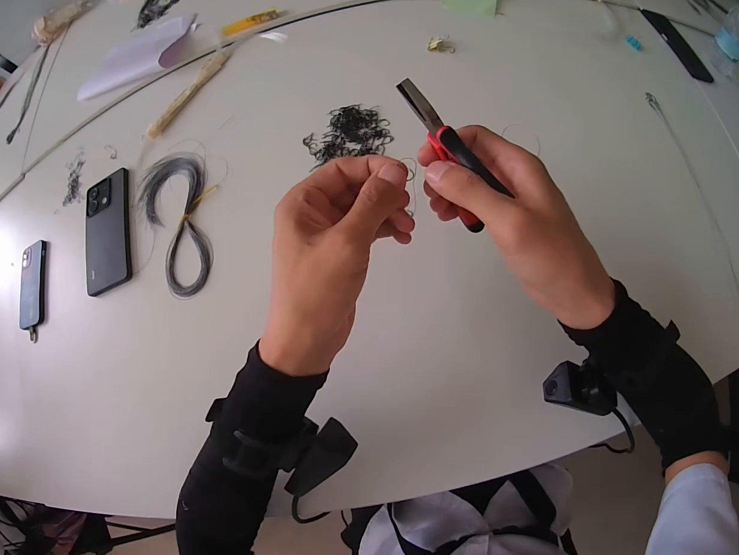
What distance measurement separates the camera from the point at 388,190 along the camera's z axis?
210 mm

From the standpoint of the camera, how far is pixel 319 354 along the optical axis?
0.209 meters

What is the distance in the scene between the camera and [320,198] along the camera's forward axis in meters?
0.222

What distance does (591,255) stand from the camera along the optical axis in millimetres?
186

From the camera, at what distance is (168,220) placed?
369 mm

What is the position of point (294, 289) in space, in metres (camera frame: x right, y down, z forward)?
(-0.040, 0.006, 0.195)

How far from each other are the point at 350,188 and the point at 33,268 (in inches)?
19.69

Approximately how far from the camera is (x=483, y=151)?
0.214m

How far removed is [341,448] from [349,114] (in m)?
0.329

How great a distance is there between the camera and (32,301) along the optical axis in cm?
36.1

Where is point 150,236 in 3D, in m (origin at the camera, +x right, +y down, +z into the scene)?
(-0.251, -0.055, 0.369)

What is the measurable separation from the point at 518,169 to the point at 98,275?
44.4 cm

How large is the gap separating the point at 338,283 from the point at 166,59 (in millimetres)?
480

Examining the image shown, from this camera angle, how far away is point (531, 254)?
180mm

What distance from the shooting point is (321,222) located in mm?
213

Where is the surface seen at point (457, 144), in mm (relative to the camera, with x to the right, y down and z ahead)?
(52, -79, 202)

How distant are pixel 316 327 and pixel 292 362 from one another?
0.083 feet
